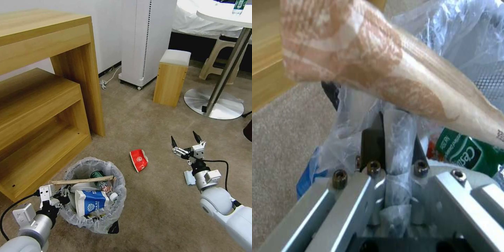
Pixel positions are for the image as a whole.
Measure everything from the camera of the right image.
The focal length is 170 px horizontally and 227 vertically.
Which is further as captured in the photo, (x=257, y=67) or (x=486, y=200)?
(x=257, y=67)

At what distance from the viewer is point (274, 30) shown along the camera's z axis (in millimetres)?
434

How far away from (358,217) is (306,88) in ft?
1.591

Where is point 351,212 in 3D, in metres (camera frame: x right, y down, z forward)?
(-0.012, 0.028, 0.073)

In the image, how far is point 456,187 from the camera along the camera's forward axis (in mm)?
81

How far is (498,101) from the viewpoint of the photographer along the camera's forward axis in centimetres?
19.5

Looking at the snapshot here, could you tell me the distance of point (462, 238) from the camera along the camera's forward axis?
0.229 feet

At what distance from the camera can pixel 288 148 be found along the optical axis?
40.6 centimetres

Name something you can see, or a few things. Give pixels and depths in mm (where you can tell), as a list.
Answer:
- green-label bottle (469,152): 192 mm
- wooden stick (412,94)

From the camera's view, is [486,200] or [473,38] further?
[473,38]

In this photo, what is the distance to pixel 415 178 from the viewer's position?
3.93 inches

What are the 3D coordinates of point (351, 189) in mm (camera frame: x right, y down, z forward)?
(-13, 24, 84)

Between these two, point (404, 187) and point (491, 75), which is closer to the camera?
point (404, 187)

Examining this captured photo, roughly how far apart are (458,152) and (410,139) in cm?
12.4

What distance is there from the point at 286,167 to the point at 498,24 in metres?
0.418

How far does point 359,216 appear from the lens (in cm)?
7.8

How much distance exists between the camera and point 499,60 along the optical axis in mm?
171

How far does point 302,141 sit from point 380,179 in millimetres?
381
